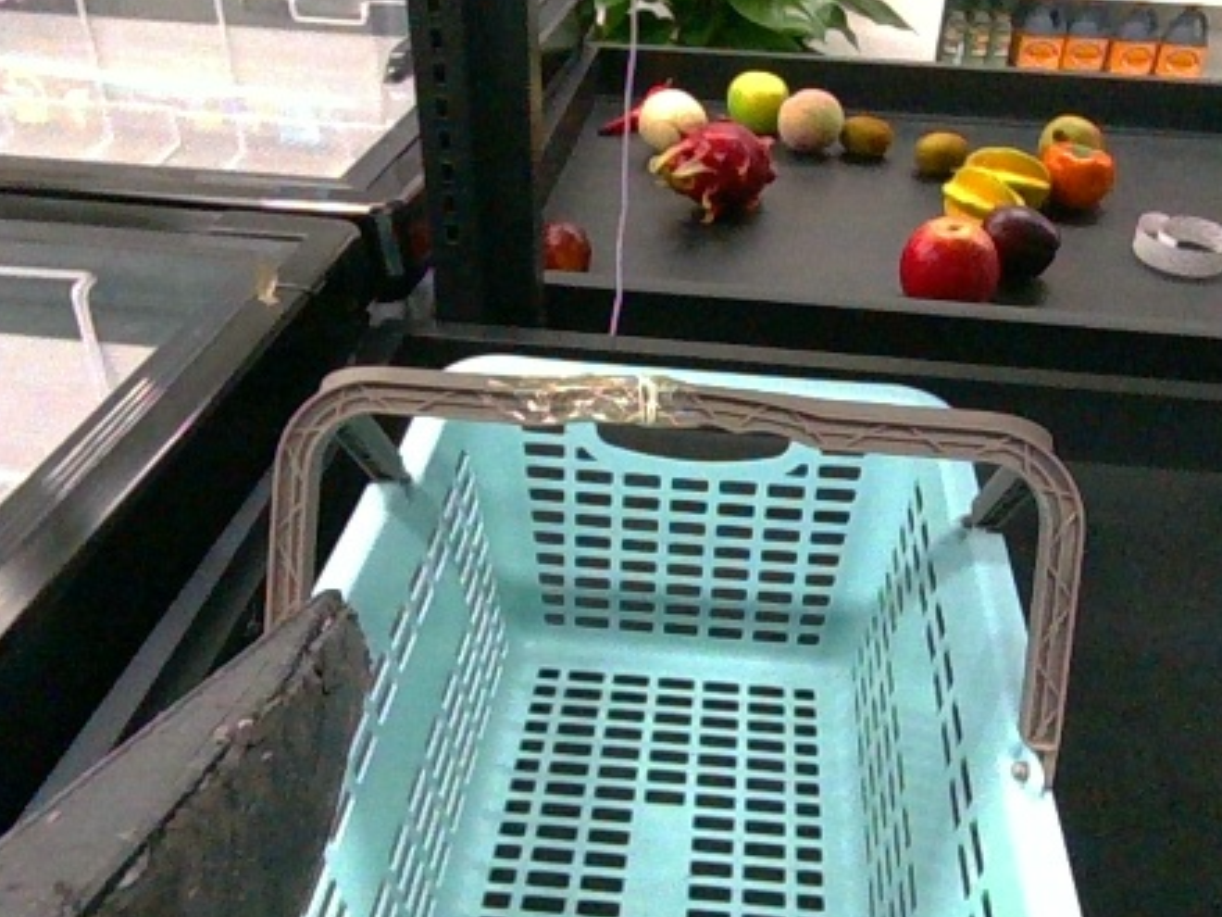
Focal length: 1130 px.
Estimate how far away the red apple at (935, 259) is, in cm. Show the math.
Physical size ≈ 9.7 cm
Edges: (901, 259), (998, 259)
Size in the image = 998 - 901 = 97 px
Distance = focal length × physical size / size in the image = 1130 × 9.7 / 97 = 113.0 cm
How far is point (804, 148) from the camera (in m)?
1.52
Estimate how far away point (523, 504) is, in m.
0.66
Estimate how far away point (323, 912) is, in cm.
41.6
